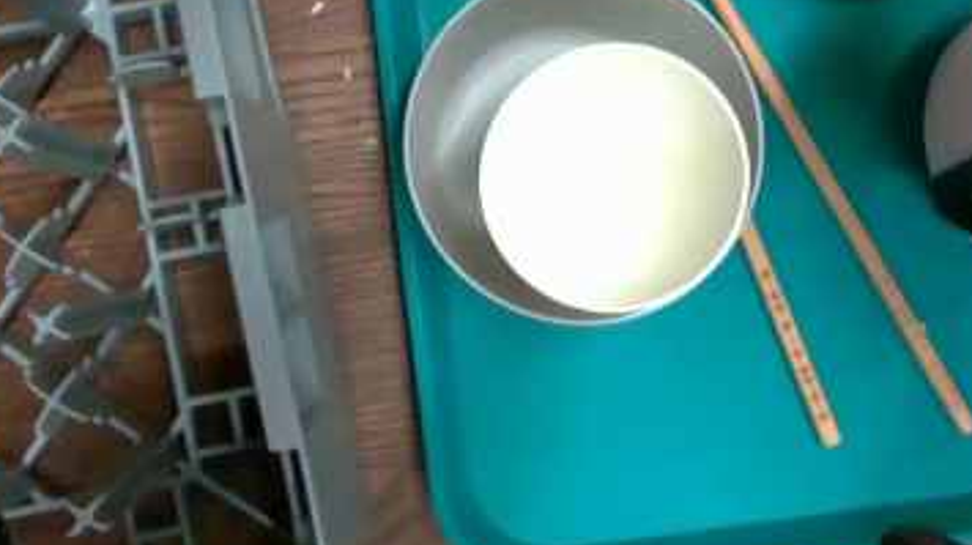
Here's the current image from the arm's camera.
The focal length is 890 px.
> What's the depth to the teal tray in m?
0.342 m.
> Can I get the width of the white dish seen at x=617, y=149 in m?
0.077 m.
> What's the 3D distance the teal tray seen at x=628, y=464 to the chopstick seen at x=768, y=283 in m?
0.088 m.
